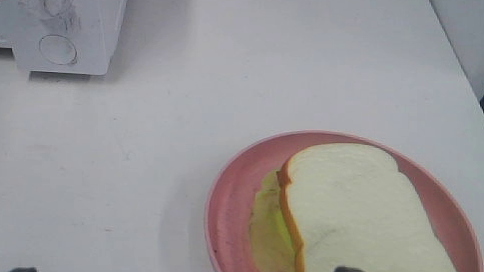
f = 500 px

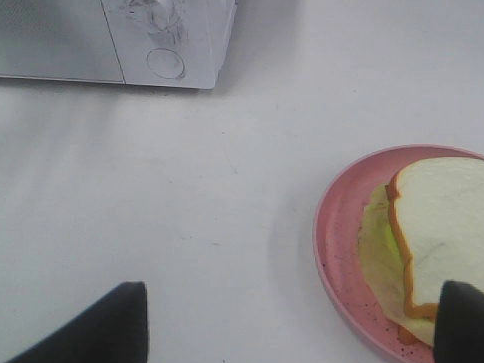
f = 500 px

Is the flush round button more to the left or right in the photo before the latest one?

left

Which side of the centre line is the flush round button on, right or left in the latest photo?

left

